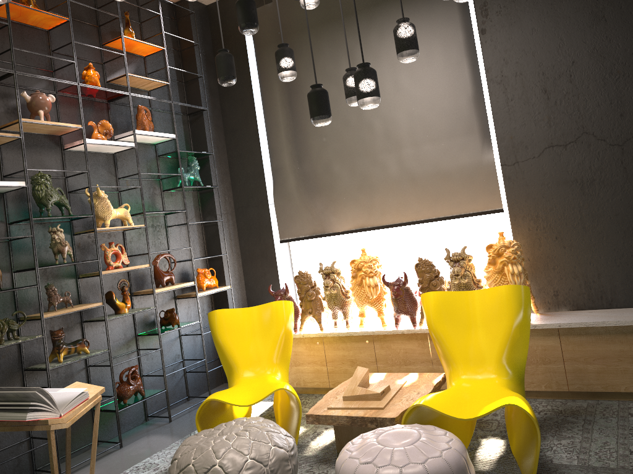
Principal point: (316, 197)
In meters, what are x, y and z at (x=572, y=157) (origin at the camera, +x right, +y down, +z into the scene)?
(1.85, -0.29, 3.96)

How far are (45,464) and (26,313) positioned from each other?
105cm

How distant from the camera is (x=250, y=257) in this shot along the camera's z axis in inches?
222

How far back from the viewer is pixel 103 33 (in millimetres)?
4815

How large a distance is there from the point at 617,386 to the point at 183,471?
107 inches

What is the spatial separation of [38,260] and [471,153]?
344 centimetres

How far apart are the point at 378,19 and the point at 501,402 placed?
11.4 ft

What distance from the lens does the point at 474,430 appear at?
11.1 feet

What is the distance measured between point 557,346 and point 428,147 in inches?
74.5

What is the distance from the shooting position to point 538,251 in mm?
4079

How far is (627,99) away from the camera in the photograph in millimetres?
3783

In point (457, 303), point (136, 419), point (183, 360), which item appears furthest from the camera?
point (183, 360)

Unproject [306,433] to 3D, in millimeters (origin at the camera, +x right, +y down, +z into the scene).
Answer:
(-65, 1614, 3731)

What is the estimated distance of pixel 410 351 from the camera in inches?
164

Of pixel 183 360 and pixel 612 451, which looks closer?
pixel 612 451

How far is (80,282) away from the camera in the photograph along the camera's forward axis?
422 cm

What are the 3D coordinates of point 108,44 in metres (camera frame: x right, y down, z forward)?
(-1.82, -1.34, 4.79)

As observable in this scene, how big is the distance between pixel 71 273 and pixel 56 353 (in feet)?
2.12

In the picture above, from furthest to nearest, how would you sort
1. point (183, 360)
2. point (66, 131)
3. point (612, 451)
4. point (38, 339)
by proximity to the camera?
1. point (183, 360)
2. point (66, 131)
3. point (38, 339)
4. point (612, 451)

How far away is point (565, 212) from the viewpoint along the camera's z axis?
3986mm

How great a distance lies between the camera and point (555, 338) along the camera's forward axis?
12.0ft

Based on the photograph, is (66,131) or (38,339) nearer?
(38,339)

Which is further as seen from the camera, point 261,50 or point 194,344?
point 261,50
